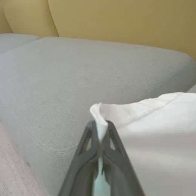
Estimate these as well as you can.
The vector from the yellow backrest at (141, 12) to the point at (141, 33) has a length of 0.07m.
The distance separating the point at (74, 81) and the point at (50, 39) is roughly 0.73m.
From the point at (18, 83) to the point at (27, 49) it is 0.46m.
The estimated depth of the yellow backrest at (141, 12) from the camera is 0.72m.
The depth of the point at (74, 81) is 0.55m.
